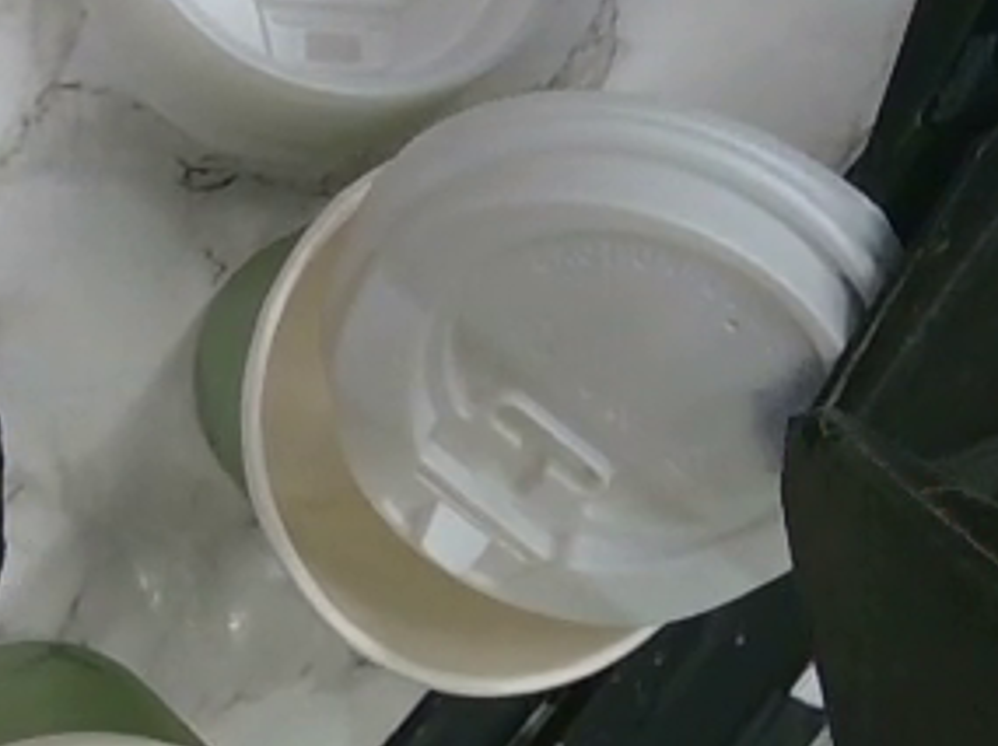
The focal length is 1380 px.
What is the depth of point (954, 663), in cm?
9.9
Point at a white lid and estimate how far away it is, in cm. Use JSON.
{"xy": [593, 299], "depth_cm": 18.6}
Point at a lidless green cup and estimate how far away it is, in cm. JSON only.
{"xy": [33, 688], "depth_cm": 23.6}
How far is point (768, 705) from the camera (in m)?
0.37
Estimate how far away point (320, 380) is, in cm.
20.3
